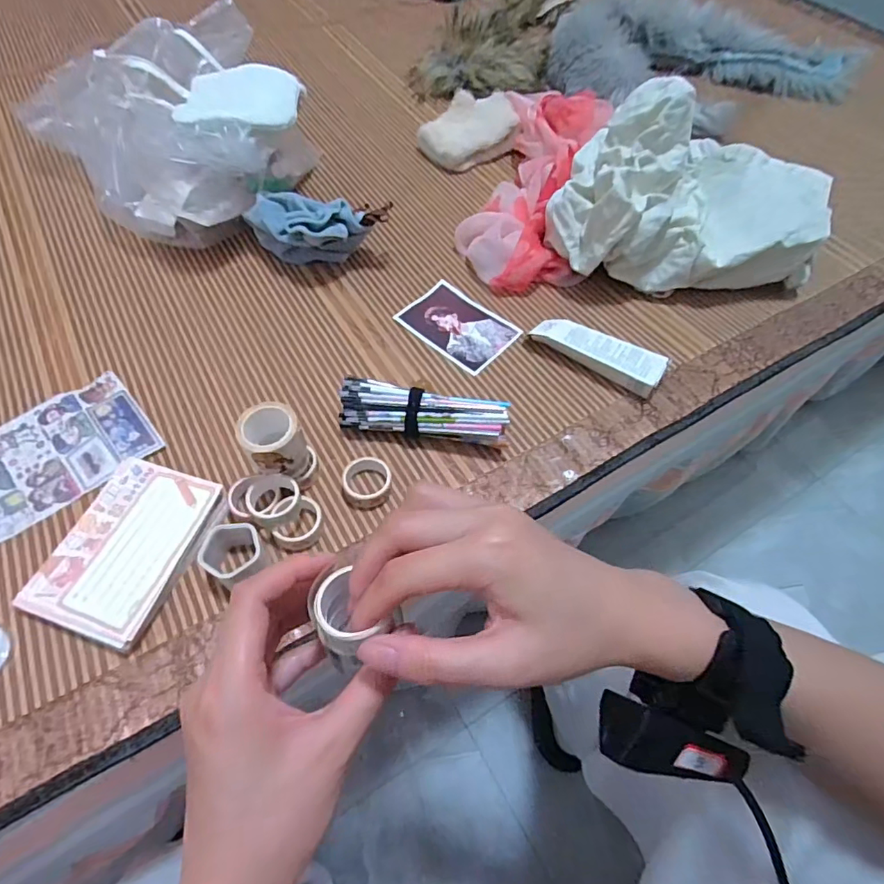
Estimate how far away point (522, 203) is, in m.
0.575
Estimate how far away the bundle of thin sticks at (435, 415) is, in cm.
41.5
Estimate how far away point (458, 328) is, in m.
0.494
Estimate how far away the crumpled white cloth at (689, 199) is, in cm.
51.2
